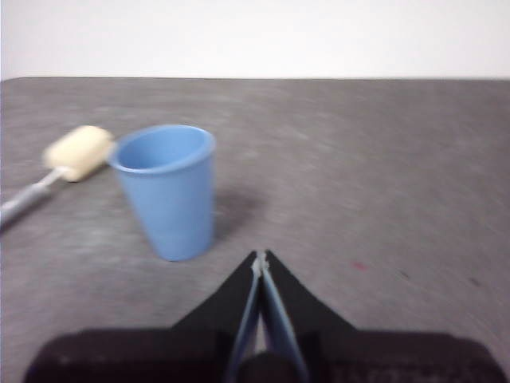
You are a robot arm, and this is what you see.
Q1. If you stuck a marker halfway between the blue cup and the handle, which side of the marker would the handle be on, right or left?
A1. left

Q2. If a scanner moves across this frame left to right, which of the blue cup or the handle gets scanned earlier?
A2. the handle

